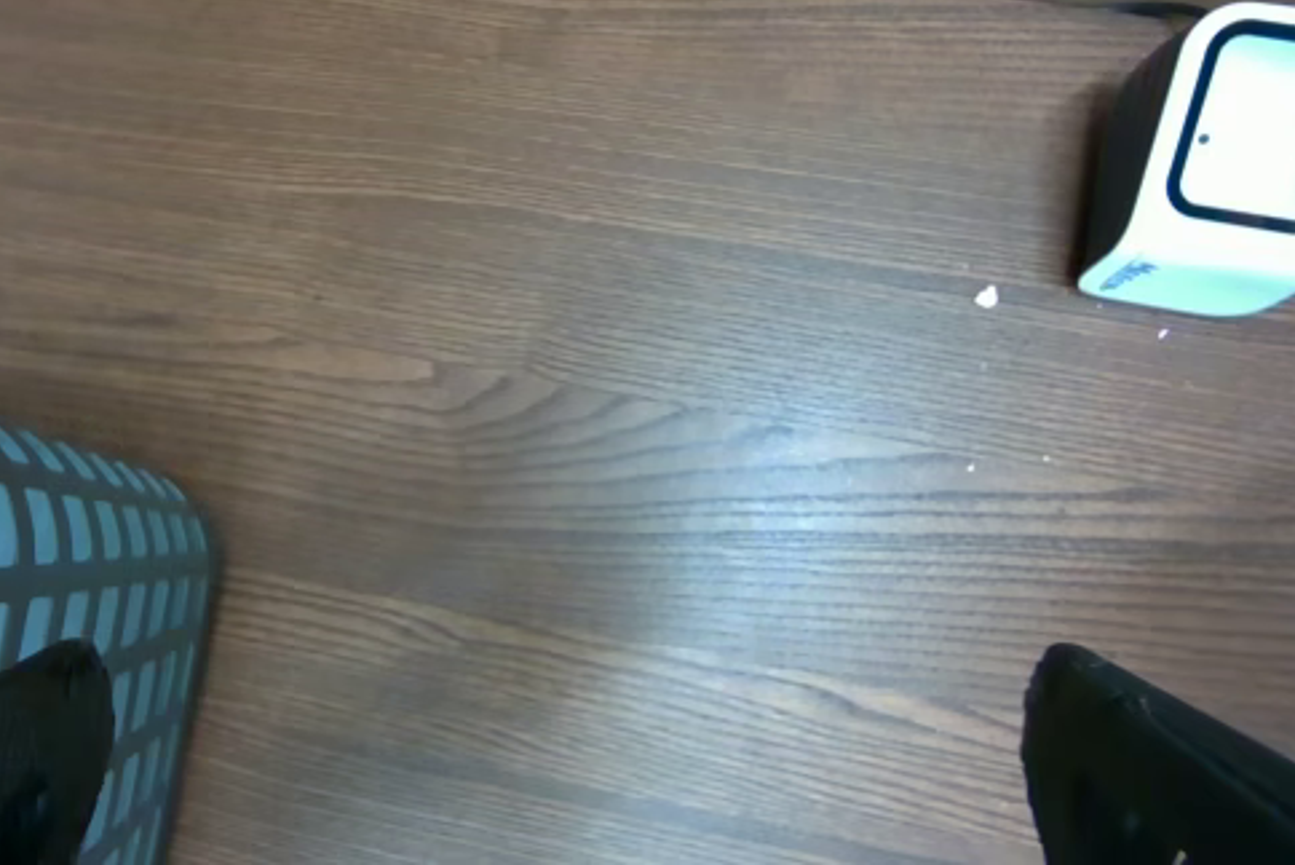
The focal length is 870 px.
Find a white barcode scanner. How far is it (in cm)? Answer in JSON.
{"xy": [1250, 105], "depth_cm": 37.6}
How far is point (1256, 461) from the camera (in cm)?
43.2
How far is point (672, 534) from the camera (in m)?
0.441
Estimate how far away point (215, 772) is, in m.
0.434
